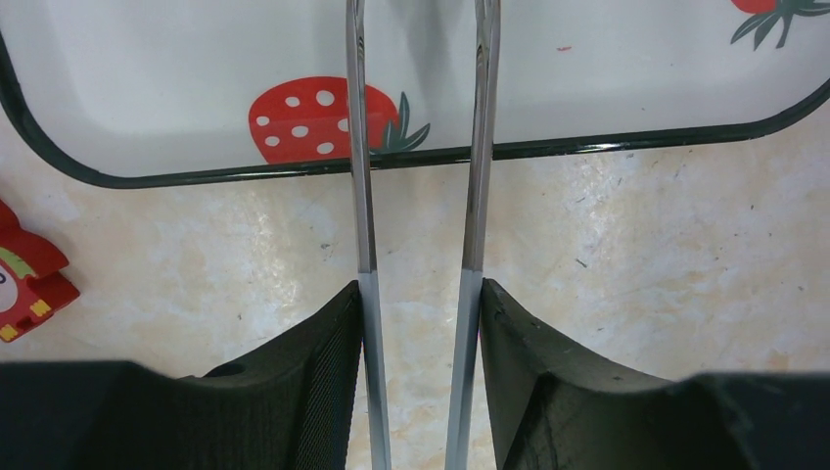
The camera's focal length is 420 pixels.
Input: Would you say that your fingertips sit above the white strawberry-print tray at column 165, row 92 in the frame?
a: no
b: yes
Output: a
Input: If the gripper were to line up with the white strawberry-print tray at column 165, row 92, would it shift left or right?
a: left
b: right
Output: a
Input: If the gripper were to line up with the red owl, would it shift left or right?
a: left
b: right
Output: a
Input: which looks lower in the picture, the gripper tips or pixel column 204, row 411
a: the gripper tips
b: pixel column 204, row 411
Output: b
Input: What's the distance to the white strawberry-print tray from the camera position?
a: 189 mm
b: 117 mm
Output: a
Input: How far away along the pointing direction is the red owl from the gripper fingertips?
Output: 30 mm
